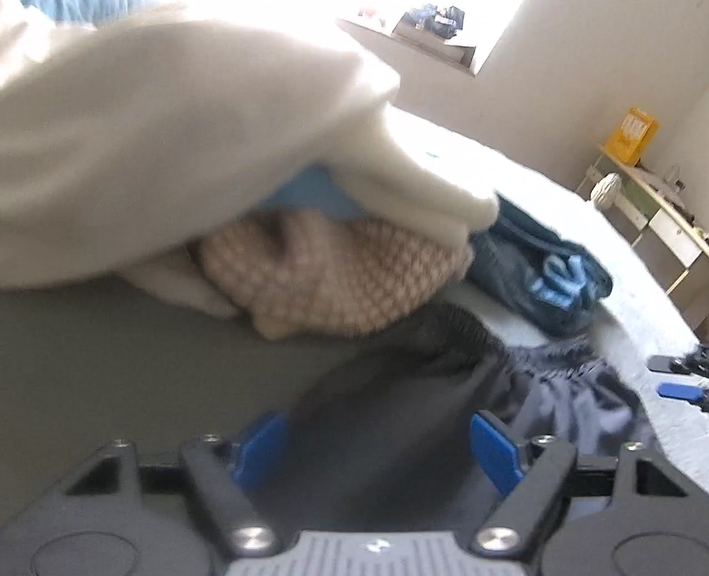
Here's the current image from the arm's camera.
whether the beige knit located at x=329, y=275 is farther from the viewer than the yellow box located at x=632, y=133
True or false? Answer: false
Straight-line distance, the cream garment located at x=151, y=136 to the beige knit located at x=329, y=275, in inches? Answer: 6.0 in
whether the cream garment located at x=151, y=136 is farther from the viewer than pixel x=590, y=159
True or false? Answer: false
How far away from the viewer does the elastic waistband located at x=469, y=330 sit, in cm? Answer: 34.0 cm
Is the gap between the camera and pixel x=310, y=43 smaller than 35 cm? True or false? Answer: true
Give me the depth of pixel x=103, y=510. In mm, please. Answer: 60 mm
